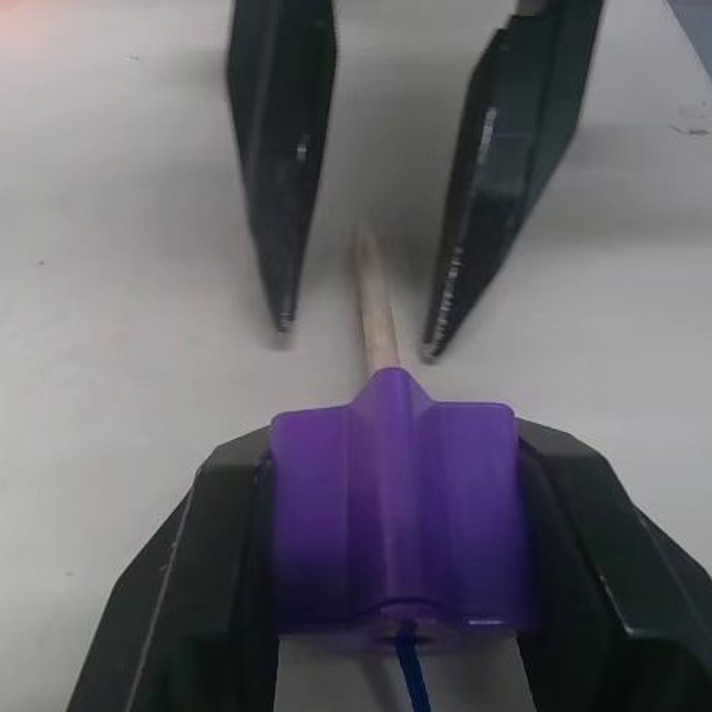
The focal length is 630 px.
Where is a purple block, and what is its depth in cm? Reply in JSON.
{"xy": [399, 528], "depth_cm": 6.9}
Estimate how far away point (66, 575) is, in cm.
9.3
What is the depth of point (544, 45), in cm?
9.1
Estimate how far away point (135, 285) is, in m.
0.12
